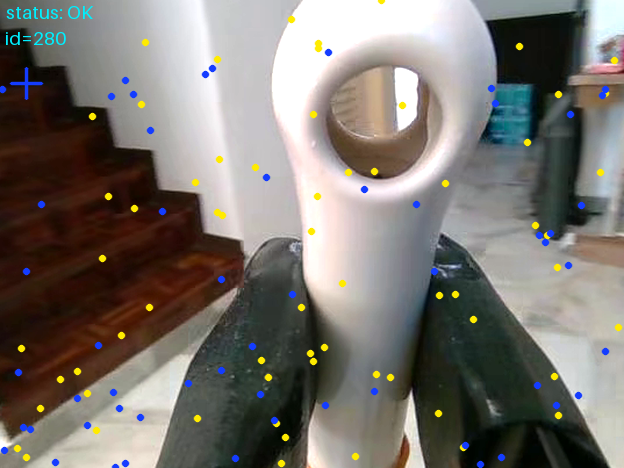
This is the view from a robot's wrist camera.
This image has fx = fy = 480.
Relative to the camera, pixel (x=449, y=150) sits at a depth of 67 millimeters.
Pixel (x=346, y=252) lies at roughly 67 millimeters from the camera.
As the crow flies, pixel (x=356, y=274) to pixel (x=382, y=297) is 6 millimeters.
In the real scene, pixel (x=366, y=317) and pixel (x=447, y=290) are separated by 16 millimeters, point to point.
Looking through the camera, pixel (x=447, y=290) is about 78 millimeters away.
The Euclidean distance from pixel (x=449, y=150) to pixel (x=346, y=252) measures 21 millimeters.
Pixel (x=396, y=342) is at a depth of 76 millimeters.
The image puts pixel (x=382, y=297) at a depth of 69 millimeters.
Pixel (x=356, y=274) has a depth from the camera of 67 millimeters.
